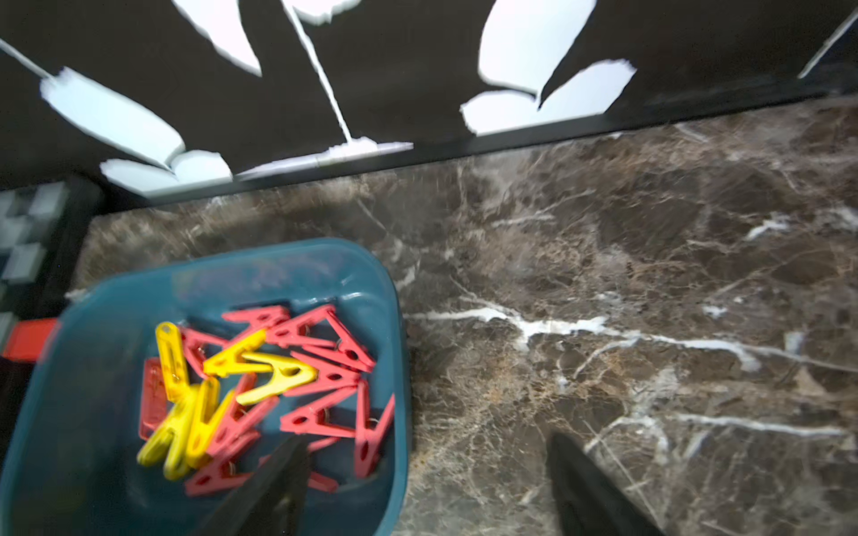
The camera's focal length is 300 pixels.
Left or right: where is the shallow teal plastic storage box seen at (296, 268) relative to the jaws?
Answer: Left
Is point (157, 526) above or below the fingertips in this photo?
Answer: Below
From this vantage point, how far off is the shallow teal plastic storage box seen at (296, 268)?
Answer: 218 mm
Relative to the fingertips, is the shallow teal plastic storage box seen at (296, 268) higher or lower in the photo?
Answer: Higher
